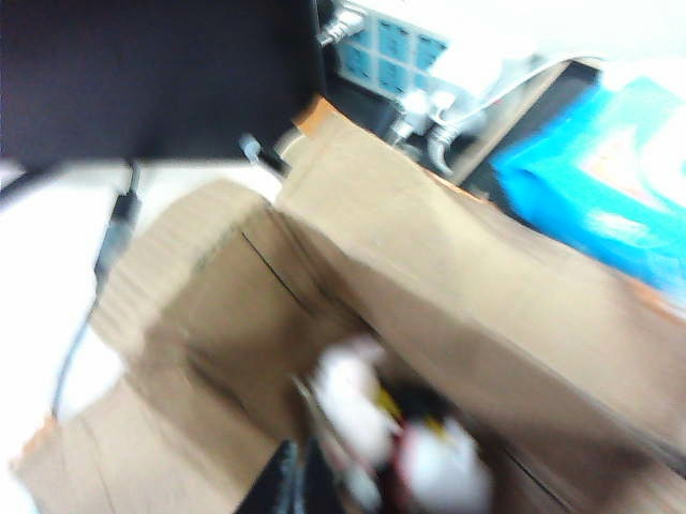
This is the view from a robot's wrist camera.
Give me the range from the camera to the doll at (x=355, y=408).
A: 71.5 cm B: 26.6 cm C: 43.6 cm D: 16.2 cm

B: 26.6 cm

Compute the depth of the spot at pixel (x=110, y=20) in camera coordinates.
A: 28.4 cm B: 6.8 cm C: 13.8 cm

A: 28.4 cm

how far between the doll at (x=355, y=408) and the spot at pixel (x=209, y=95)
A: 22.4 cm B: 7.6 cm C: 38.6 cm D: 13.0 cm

A: 22.4 cm

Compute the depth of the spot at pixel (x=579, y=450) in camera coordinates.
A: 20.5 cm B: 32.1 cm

A: 20.5 cm

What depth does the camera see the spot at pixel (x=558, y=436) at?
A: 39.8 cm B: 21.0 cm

B: 21.0 cm

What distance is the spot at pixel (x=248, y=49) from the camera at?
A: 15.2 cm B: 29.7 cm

B: 29.7 cm

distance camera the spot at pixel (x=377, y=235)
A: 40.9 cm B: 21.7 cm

B: 21.7 cm

